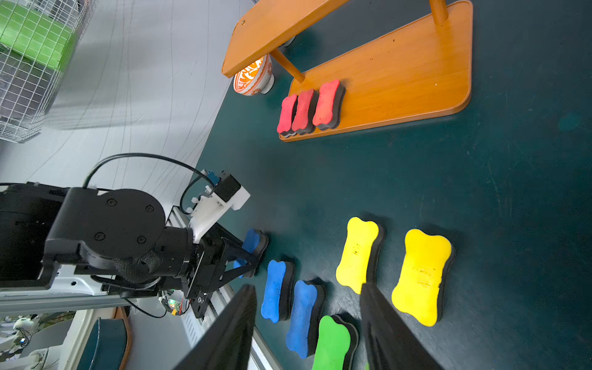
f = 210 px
distance camera the blue eraser at pixel 252,241
Answer:
13.4 inches
I'm wondering how far the point at 416,315 is from the blue eraser at pixel 252,241.
Answer:
9.5 inches
Looking at this photo, is the orange-brown shelf at pixel 400,80 farther from the camera than the point at 461,283? Yes or no?
Answer:
yes
Not the pixel distance, the real one: how far is the point at 463,275 from the point at 336,184?
Answer:
6.3 inches
So how far away from us is the point at 336,184 in this picture?
Answer:
11.5 inches
Give an estimate of the distance between the orange-brown shelf at pixel 400,80 and the point at 365,269.
Answer:
8.6 inches
How much farther away does the point at 365,269 sit than the point at 416,315?
Answer:
1.5 inches
Determine whether the point at 463,275 is positioned at a distance of less than 10 inches from the camera. Yes or no?
Answer:
yes
